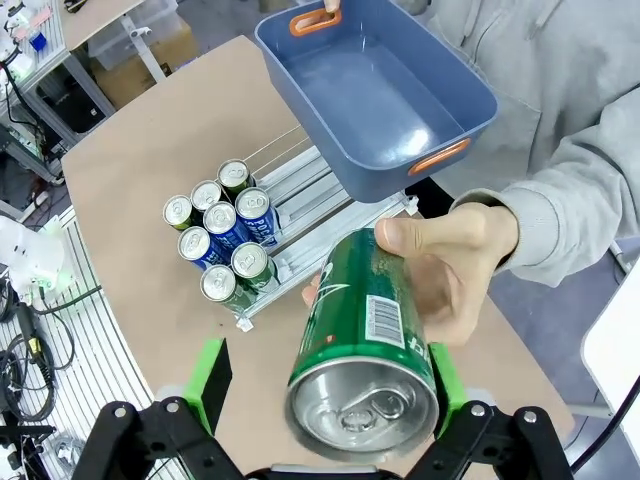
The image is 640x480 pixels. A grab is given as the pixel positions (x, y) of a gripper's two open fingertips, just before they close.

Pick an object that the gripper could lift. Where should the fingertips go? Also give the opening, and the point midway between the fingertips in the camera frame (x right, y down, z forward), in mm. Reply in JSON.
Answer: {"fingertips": [[215, 310], [228, 263]], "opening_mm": 73, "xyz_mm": [-142, 56, 514]}

